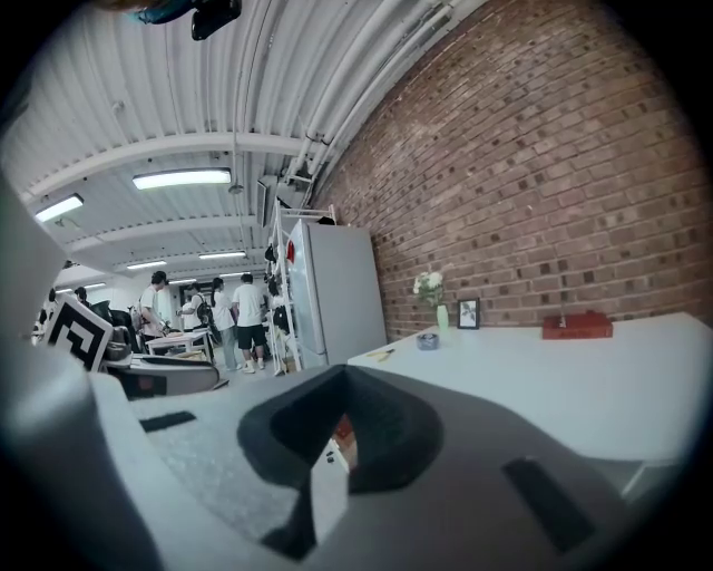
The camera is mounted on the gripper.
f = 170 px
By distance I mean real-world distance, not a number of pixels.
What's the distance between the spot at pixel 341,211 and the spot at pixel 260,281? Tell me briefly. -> About 9.9 feet apart.
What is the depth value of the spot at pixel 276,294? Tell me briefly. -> About 6.6 feet from the camera.
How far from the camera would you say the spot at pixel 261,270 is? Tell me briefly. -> About 12.5 feet from the camera.
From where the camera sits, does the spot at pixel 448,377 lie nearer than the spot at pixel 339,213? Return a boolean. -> True
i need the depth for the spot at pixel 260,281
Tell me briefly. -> Somewhere near 12.4 feet.
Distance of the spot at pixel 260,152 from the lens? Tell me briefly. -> 5.1 feet.
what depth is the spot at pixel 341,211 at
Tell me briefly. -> Somewhere near 5.6 feet.
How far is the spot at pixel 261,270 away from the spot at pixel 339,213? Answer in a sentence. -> It's about 9.6 feet.
